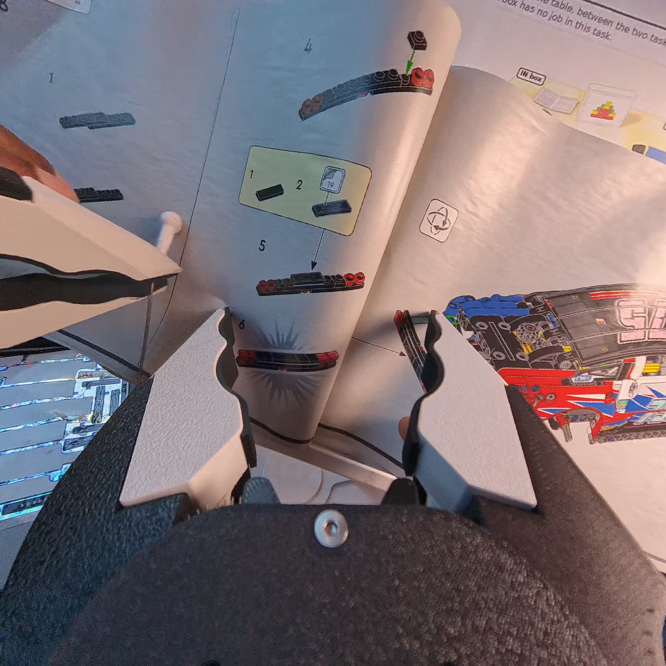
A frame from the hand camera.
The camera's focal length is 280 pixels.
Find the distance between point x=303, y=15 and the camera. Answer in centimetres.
11.7 centimetres
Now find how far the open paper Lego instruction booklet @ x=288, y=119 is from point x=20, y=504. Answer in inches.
13.5 inches
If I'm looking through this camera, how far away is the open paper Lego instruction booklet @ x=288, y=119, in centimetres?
12.3 centimetres
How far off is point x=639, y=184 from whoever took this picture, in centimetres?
12.7 centimetres
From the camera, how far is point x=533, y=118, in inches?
4.9 inches
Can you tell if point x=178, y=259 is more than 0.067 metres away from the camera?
Yes
